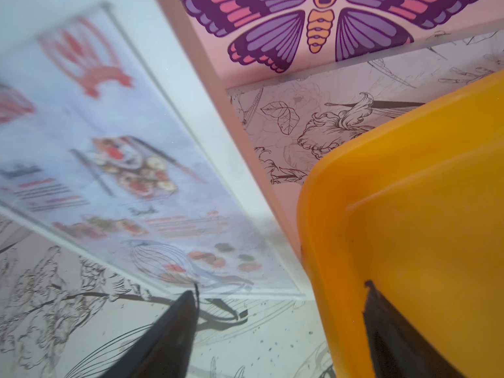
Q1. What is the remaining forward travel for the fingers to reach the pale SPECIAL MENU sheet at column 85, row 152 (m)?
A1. 0.019m

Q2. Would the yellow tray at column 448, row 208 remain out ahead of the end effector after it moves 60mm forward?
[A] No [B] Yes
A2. [B] Yes

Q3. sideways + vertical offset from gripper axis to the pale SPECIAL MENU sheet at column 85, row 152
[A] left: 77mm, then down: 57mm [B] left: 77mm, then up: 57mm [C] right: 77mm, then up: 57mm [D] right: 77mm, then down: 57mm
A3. [B] left: 77mm, then up: 57mm

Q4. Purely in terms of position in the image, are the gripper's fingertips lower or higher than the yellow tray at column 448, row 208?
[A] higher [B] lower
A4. [B] lower

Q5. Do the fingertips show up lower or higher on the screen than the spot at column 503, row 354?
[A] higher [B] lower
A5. [A] higher

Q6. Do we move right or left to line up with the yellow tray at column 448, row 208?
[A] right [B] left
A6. [A] right

